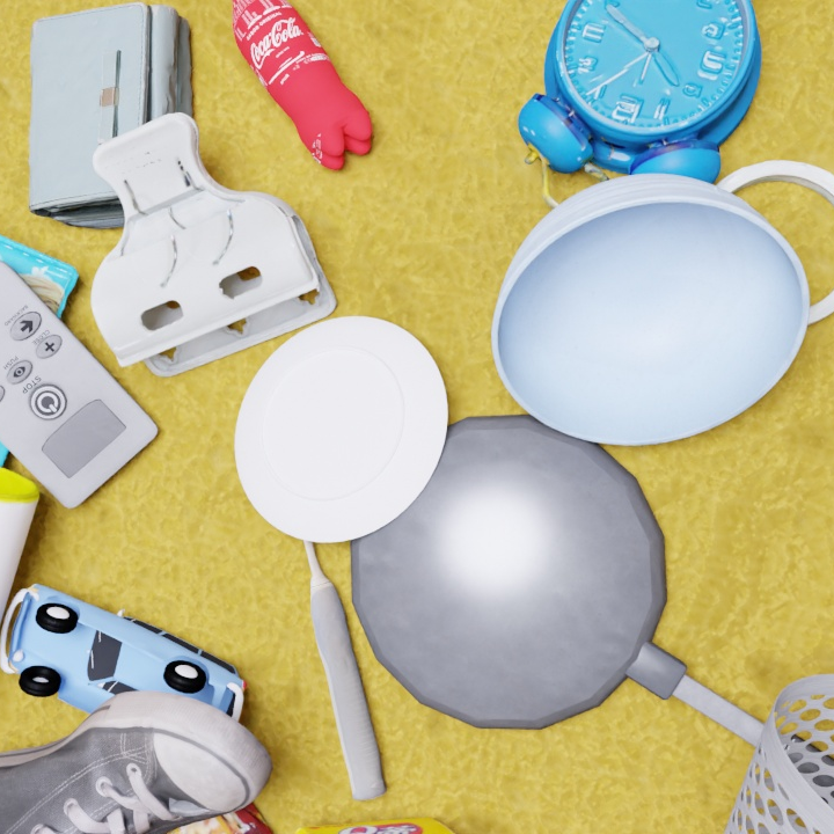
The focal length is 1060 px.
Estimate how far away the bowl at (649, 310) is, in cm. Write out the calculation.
Opposite edges: (494, 310), (809, 310)
Actual size ≈ 16.2 cm
Size in pixels = 809 - 494 = 315 px
Distance = focal length * actual size / size in pixels = 1060 * 16.2 / 315 = 54.5 cm
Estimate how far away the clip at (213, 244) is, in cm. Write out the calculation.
Opposite edges: (138, 126), (233, 352)
Actual size ≈ 13.7 cm
Size in pixels = sqrt((233 - 138)^2 + (352 - 126)^2) = 245 px
Distance = focal length * actual size / size in pixels = 1060 * 13.7 / 245 = 59.3 cm
